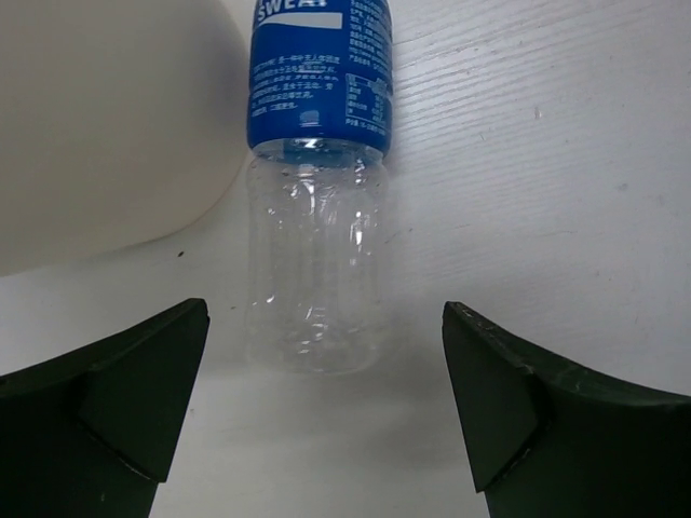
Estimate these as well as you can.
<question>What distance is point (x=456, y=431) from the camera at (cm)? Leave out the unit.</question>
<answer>23.3</answer>
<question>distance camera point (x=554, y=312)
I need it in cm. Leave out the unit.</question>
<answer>21.5</answer>
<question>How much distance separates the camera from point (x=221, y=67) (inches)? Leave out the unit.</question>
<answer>7.3</answer>
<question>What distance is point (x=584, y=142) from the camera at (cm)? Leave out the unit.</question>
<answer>20.1</answer>
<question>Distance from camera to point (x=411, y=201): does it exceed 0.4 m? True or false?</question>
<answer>false</answer>
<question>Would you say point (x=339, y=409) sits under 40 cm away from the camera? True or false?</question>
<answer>true</answer>
